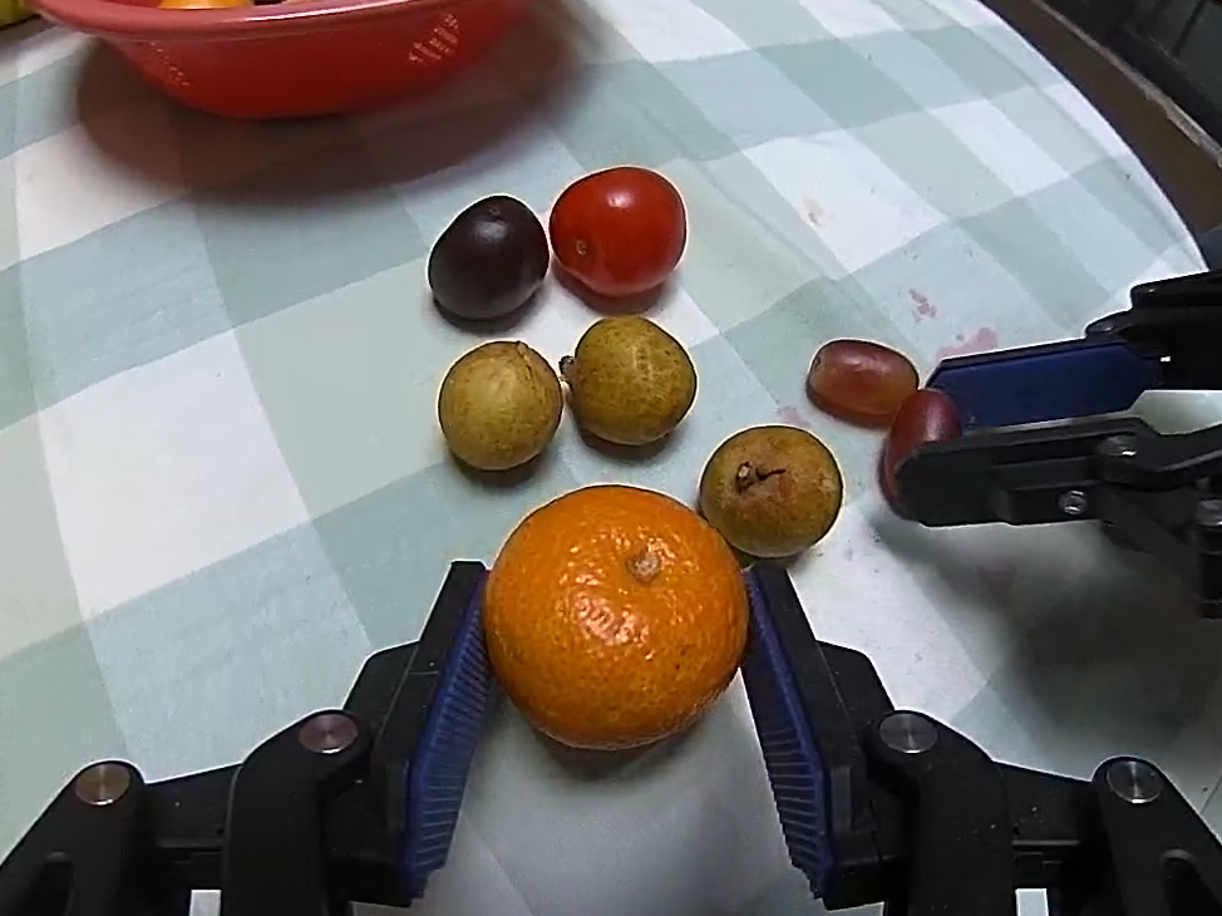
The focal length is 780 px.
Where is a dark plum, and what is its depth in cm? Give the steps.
Position in the image: (488, 257)
Endpoints: (443, 317), (533, 212)
Apparent size = sqrt((533 - 443)^2 + (317 - 212)^2) = 138 px
Actual size ≈ 3.2 cm
Depth = focal length * actual size / apparent size = 780 * 3.2 / 138 = 18.1 cm
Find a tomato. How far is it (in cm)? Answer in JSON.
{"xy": [617, 232], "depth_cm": 17.5}
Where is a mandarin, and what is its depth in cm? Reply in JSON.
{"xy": [617, 617], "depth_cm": 9.8}
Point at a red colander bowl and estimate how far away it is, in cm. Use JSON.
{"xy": [313, 69], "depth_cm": 17.9}
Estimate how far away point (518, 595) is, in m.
0.10
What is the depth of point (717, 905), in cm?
11.8
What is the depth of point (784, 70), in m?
0.28
